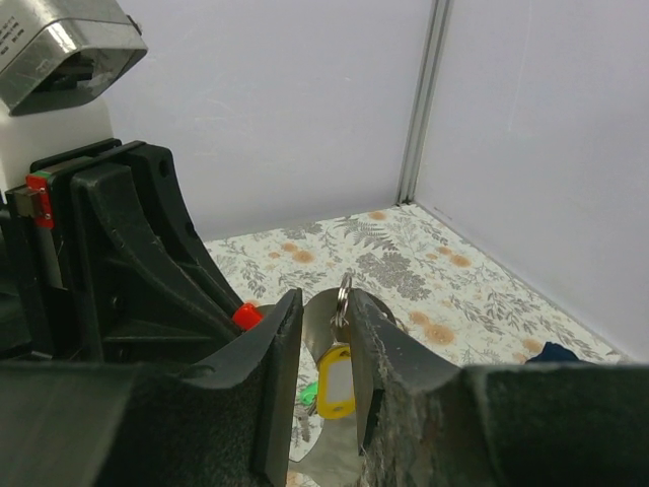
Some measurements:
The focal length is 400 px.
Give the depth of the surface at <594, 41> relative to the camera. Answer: Somewhere near 56.5 cm.
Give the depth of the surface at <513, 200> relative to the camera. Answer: Somewhere near 73.9 cm.
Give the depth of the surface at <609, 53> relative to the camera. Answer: Somewhere near 55.1 cm.
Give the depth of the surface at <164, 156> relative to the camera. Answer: Somewhere near 18.4 cm.
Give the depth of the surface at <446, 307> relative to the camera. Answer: Somewhere near 65.1 cm.
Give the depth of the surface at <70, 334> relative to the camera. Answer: Somewhere near 17.6 cm.
